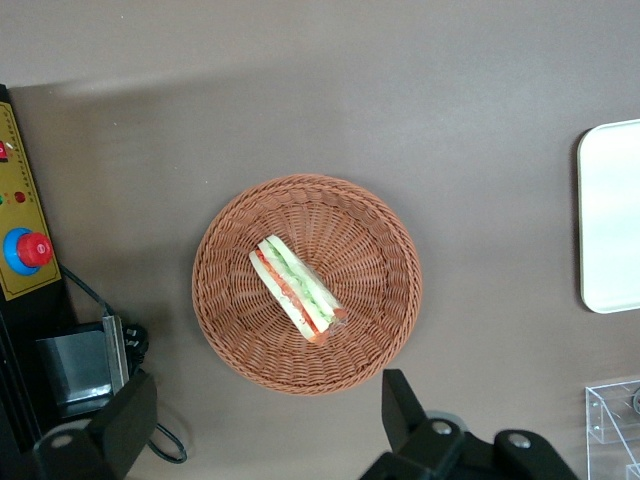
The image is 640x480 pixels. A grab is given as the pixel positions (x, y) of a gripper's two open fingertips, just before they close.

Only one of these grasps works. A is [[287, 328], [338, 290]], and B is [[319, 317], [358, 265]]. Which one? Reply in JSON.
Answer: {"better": "A", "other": "finger_hits_object"}

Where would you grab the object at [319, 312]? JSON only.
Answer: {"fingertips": [[284, 332], [335, 281]]}

